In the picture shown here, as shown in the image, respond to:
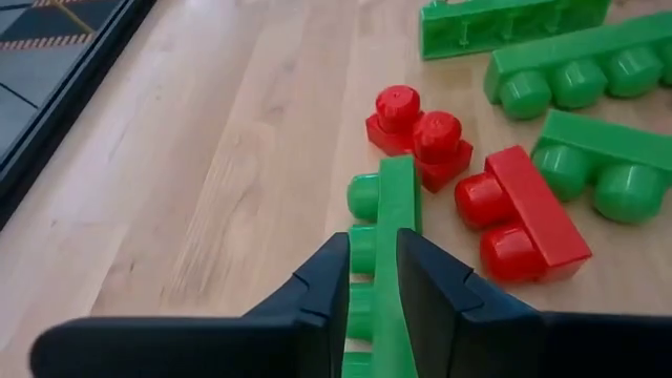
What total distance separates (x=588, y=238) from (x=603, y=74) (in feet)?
0.342

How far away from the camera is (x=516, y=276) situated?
155mm

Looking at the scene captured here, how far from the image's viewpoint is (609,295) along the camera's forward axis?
159 mm

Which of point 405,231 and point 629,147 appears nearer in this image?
point 405,231

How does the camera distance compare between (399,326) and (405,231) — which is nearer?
(405,231)

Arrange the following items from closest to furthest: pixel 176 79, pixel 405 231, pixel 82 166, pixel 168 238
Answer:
pixel 405 231 < pixel 168 238 < pixel 82 166 < pixel 176 79

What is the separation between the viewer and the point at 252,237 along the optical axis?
0.212m

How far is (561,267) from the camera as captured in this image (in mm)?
144

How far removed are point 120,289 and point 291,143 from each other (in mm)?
145

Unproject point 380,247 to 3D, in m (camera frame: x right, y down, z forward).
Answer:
(0.020, 0.025, 0.159)

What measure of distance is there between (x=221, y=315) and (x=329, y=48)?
23.0cm

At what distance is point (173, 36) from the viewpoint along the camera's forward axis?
0.361 meters

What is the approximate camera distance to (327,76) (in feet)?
0.916

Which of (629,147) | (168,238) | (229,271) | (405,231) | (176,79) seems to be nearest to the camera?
(405,231)

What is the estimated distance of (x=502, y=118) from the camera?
0.224m

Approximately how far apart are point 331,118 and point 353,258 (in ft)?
0.411

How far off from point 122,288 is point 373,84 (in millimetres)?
223

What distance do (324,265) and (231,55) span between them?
11.81 inches

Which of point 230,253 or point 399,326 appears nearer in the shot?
point 399,326

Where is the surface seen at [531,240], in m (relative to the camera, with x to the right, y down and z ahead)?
(0.086, 0.021, 0.151)

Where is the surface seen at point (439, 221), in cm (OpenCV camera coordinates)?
(5.7, 1.6, 19.5)

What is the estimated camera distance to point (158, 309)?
199 millimetres

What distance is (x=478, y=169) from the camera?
0.208 meters
